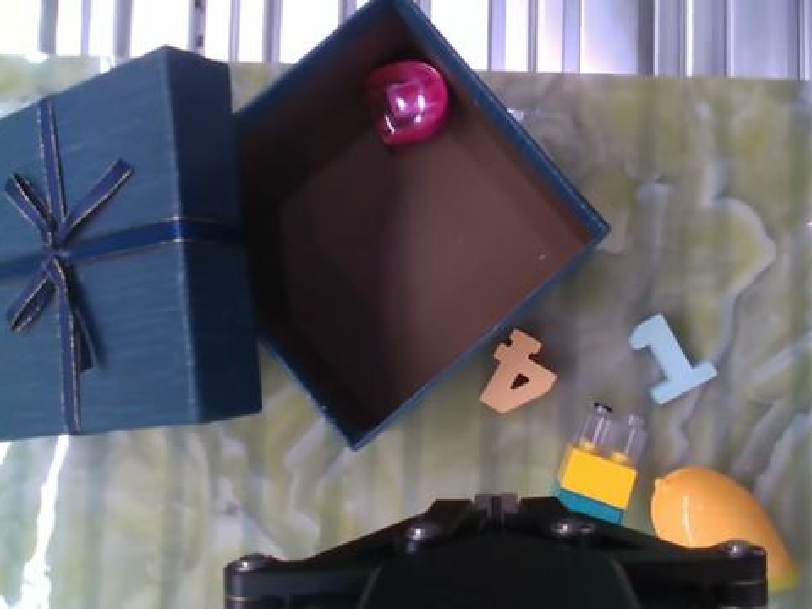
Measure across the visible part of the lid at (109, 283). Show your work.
True size ≈ 14.7 cm
Edge pixels: (90, 80), (123, 428)
Size in the image = √((123 - 90)² + (428 - 80)²) = 350 px
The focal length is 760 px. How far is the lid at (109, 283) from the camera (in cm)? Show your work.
Depth = focal length · true size / size in the image = 760 · 14.7 / 350 = 31.9 cm
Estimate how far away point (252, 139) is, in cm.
36.0
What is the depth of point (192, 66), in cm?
31.2
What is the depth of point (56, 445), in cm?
38.9
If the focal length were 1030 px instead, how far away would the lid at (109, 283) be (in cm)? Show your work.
Depth = focal length · true size / size in the image = 1030 · 14.7 / 350 = 43.3 cm
